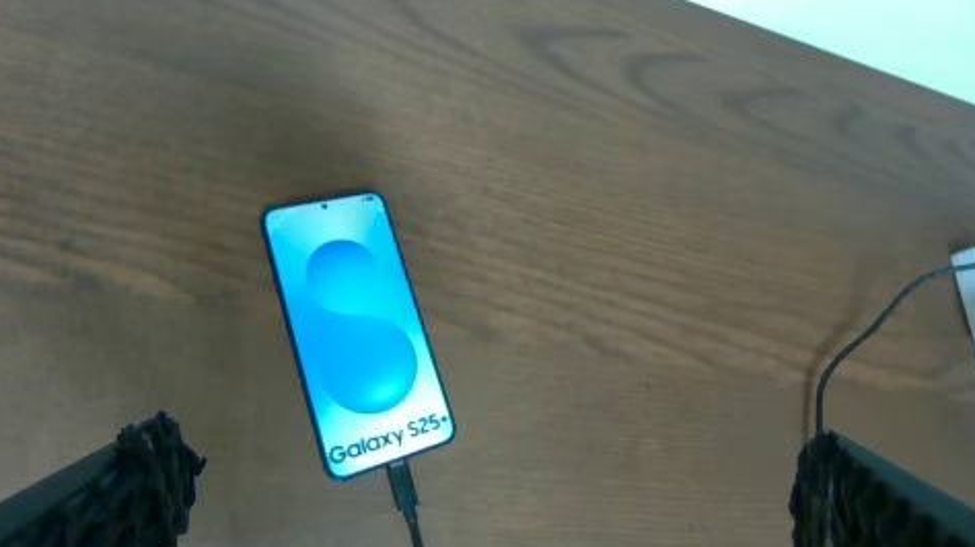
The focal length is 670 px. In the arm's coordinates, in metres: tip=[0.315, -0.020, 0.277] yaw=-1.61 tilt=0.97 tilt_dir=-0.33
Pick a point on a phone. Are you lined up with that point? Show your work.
Phone: at (371, 379)
Spot straight below the gripper: (267, 530)
Error right in the picture ≈ 0.043 m
Error up in the picture ≈ 0.078 m
Picture right, in the arm's axes = (cos(yaw), sin(yaw)) = (cos(-1.61), sin(-1.61)) = (-0.039, -0.999)
Picture up, in the arm's axes = (-sin(yaw), cos(yaw)) = (0.999, -0.039)
Move = error right * picture right + error up * picture up = 0.043 * (-0.039, -0.999) + 0.078 * (0.999, -0.039) = (0.076, -0.046) m
Target = tip + move = (0.315, -0.020) + (0.076, -0.046) = (0.391, -0.066) m
Length of the move = sqrt(0.076^2 + (-0.046)^2) = 0.089 m
Lined up (within 0.02 m)? 0.089 >= 0.02, so no
